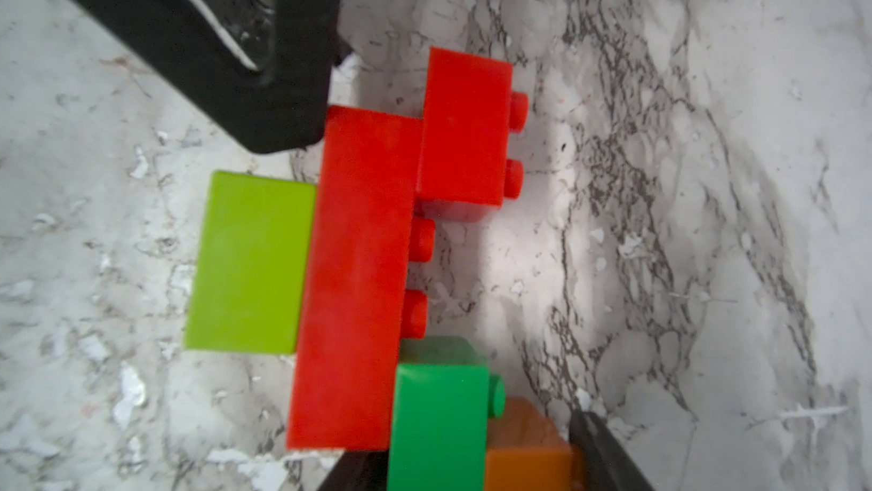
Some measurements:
Q1. pointing at the lime green brick at (255, 236): required horizontal and vertical move
A) 4.3cm to the right, 5.6cm down
B) 4.3cm to the left, 5.6cm down
C) 4.3cm to the right, 5.6cm up
D) 4.3cm to the left, 5.6cm up
A1. D

Q2. What depth would a depth sensor at the camera report for the lime green brick at (255, 236)?
A) 2.1cm
B) 12.8cm
C) 3.8cm
D) 7.0cm
A2. D

